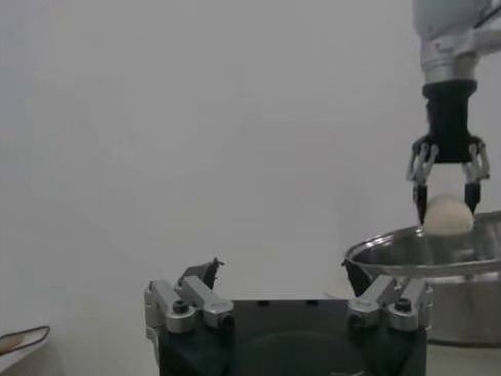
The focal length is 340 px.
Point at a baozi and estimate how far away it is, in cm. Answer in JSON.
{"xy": [446, 216], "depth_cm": 43.7}
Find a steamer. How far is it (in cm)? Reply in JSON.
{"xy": [488, 271], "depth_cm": 27.3}
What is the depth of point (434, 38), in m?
0.42
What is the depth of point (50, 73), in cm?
66.6
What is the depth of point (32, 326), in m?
0.66
